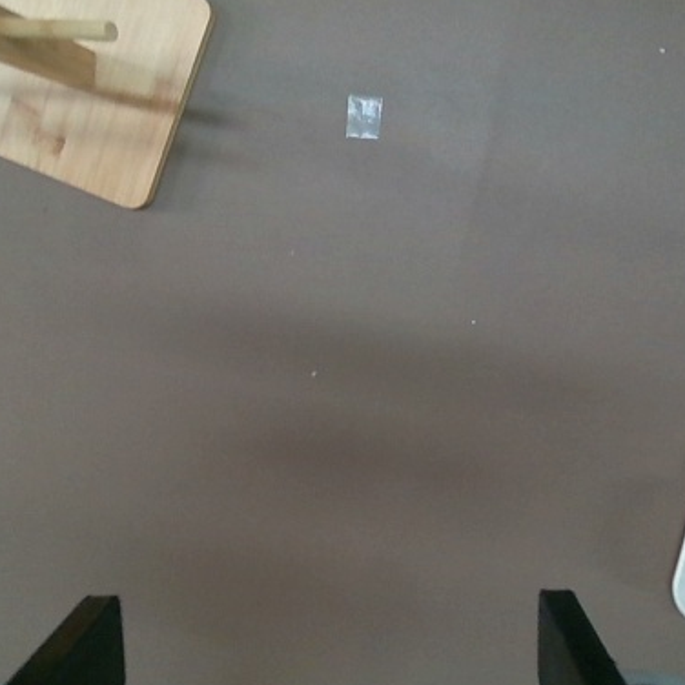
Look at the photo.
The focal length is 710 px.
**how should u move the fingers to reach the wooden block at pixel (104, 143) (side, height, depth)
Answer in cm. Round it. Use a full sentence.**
The displacement from the fingertips to the wooden block at pixel (104, 143) in the end-effector frame is 19 centimeters to the left, 18 centimeters up and 37 centimeters forward.

